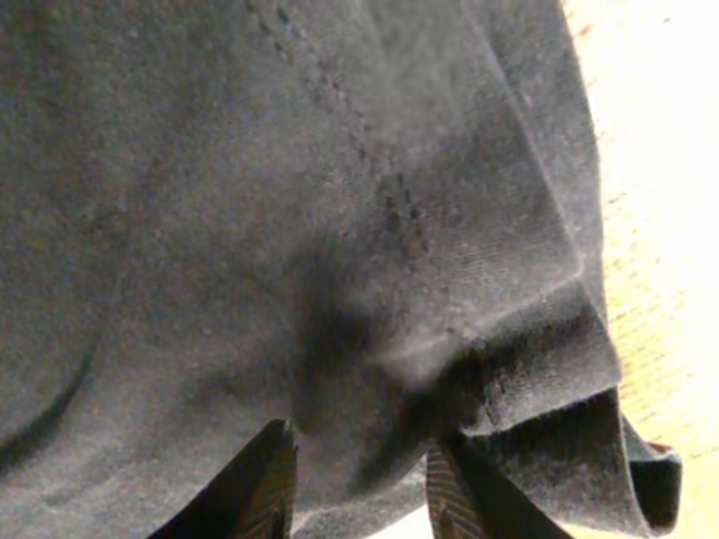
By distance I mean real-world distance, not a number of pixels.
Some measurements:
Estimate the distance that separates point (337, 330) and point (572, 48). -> 0.062 meters.
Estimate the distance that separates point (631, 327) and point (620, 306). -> 0.006 meters.
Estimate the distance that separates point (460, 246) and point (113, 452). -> 0.103 meters.
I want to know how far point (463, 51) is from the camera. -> 0.066 meters.
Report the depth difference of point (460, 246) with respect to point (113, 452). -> -0.041 meters.
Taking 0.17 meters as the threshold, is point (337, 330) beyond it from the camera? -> No.
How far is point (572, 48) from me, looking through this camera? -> 0.067 meters.
